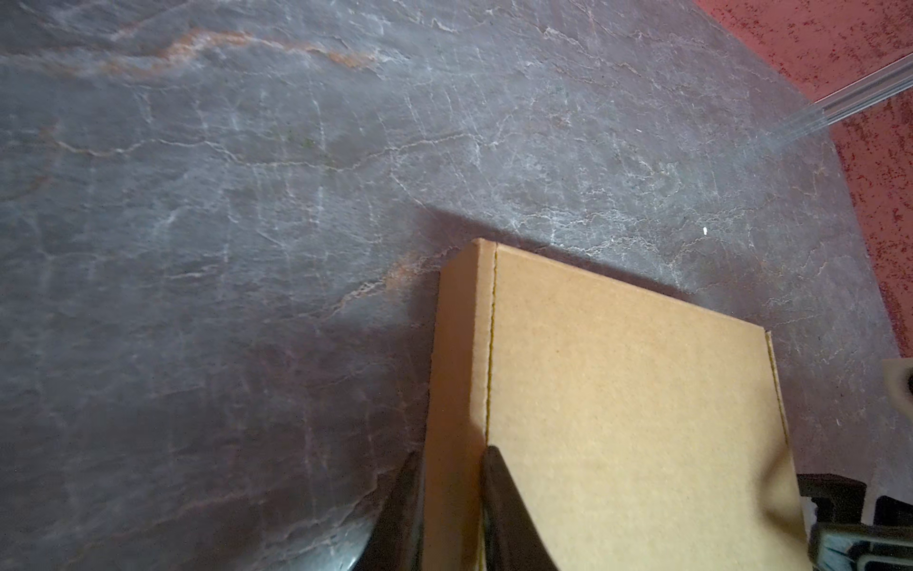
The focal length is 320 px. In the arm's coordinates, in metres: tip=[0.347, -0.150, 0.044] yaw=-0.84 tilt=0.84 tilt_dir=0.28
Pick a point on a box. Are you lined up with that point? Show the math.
Box: at (619, 389)
Going straight down, the gripper lands at: (450, 469)
Gap right in the image ≈ 0.075 m
Gap up in the image ≈ 0.019 m
Image right, in the arm's axes = (cos(yaw), sin(yaw)) = (cos(-0.84), sin(-0.84)) = (0.667, -0.745)
Image up, in the arm's axes = (-sin(yaw), cos(yaw)) = (0.745, 0.667)
Move = gap right * image right + gap up * image up = 0.075 * (0.667, -0.745) + 0.019 * (0.745, 0.667) = (0.064, -0.043) m
New position = tip + move = (0.347, -0.150) + (0.064, -0.043) = (0.411, -0.193) m
Length of the move = sqrt(0.064^2 + (-0.043)^2) = 0.077 m
Lined up (within 0.02 m)? 0.077 >= 0.02, so no
